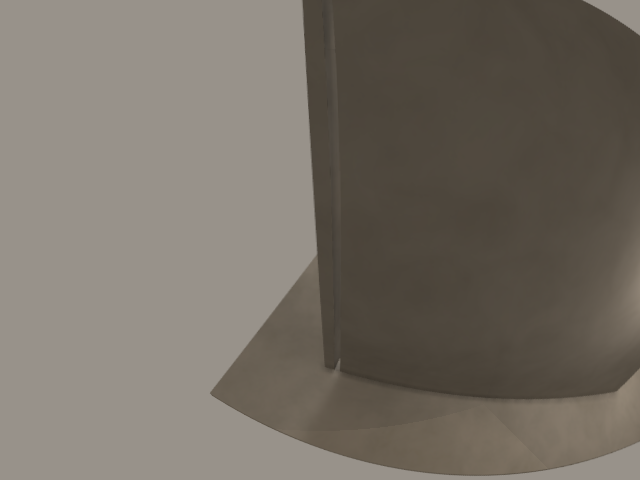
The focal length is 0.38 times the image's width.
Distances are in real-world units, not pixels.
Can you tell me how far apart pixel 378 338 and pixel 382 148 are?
1018mm

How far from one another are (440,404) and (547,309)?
977 millimetres

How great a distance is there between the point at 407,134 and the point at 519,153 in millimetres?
420

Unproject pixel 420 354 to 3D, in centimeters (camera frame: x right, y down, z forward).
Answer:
(58.7, 66.9, 122.9)

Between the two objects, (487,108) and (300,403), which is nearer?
(487,108)

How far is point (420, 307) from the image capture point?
1.075 m

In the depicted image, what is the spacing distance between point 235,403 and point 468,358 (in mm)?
1556

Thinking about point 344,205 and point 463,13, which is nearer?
point 463,13

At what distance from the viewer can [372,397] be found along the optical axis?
4.621 ft

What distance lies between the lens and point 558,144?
1.677ft

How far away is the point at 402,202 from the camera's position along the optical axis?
881 millimetres

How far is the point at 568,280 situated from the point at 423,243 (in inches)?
30.41

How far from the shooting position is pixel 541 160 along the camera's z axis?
1.877 ft

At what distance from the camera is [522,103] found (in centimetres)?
51.9

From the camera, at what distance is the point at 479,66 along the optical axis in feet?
1.735

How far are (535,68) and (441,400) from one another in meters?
1.909

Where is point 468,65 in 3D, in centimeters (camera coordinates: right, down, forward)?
(48.6, -57.1, 54.4)

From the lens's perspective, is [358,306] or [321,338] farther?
[321,338]

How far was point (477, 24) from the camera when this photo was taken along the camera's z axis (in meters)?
0.448

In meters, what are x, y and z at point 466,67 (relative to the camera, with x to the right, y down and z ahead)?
(0.479, -0.565, 0.551)

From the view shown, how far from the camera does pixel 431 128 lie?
2.324 feet
